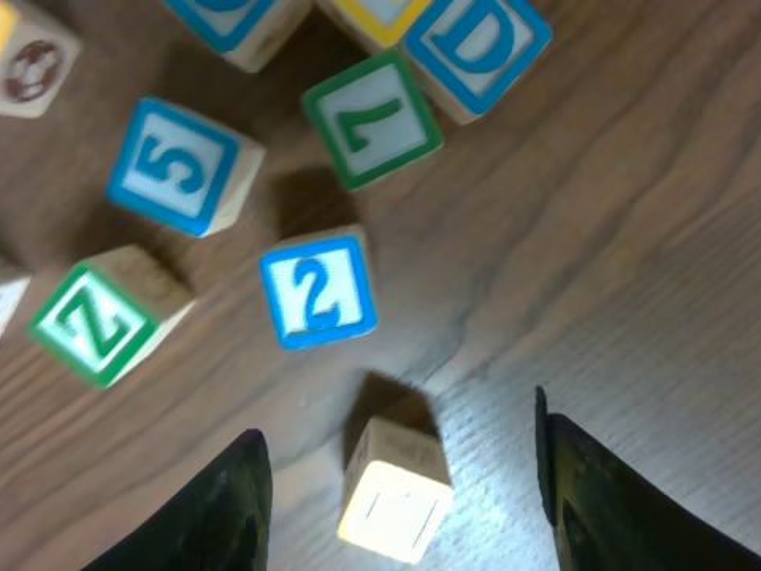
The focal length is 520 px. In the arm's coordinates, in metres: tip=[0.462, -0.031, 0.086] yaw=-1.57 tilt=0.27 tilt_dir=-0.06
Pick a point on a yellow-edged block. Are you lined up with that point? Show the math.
Yellow-edged block: at (400, 492)
Going straight down, the gripper lands at: (390, 337)
Gap right in the image: about 0.003 m
Gap up in the image: about -0.044 m
Image right, in the arm's axes = (cos(yaw), sin(yaw)) = (cos(-1.57), sin(-1.57)) = (0.001, -1.000)
Image up, in the arm's axes = (-sin(yaw), cos(yaw)) = (1.000, 0.001)
Move = gap right * image right + gap up * image up = 0.003 * (0.001, -1.000) + (-0.044) * (1.000, 0.001) = (-0.044, -0.003) m
Target = tip + move = (0.462, -0.031) + (-0.044, -0.003) = (0.418, -0.034) m
Distance to move = sqrt((-0.044)^2 + (-0.003)^2) = 0.044 m
Lined up (within 0.02 m)? 0.044 >= 0.02, so no
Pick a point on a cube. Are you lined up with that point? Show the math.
Cube: at (118, 306)
Going straight down, the gripper lands at: (390, 337)
Gap right in the image: about -0.080 m
Gap up in the image: about 0.018 m
Image right, in the arm's axes = (cos(yaw), sin(yaw)) = (cos(-1.57), sin(-1.57)) = (0.001, -1.000)
Image up, in the arm's axes = (-sin(yaw), cos(yaw)) = (1.000, 0.001)
Move = gap right * image right + gap up * image up = -0.080 * (0.001, -1.000) + 0.018 * (1.000, 0.001) = (0.018, 0.080) m
Target = tip + move = (0.462, -0.031) + (0.018, 0.080) = (0.480, 0.049) m
Distance to move = sqrt(0.018^2 + 0.080^2) = 0.082 m
Lined up (within 0.02 m)? 0.082 >= 0.02, so no
